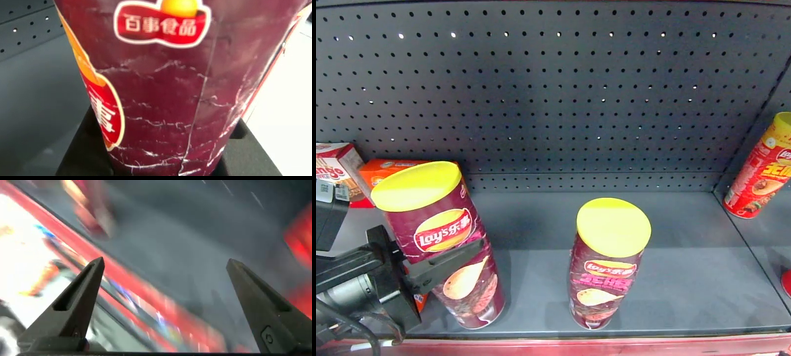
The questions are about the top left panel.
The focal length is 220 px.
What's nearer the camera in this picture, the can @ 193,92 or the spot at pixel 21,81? Of the can @ 193,92 and the spot at pixel 21,81, the camera is closer to the can @ 193,92.
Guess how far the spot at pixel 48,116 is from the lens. The spot at pixel 48,116 appears at a camera distance of 10.7 inches.
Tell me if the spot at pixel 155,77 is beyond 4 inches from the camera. no
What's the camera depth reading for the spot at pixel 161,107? By my estimate, the spot at pixel 161,107 is 2.1 inches from the camera.
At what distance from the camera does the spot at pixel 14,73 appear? From where the picture was taken, the spot at pixel 14,73 is about 11.9 inches away.
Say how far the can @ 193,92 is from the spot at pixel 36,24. Going straight from the can @ 193,92 to the spot at pixel 36,24 covers 13.6 inches.
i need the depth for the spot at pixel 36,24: From the lens, the spot at pixel 36,24 is about 12.8 inches away.
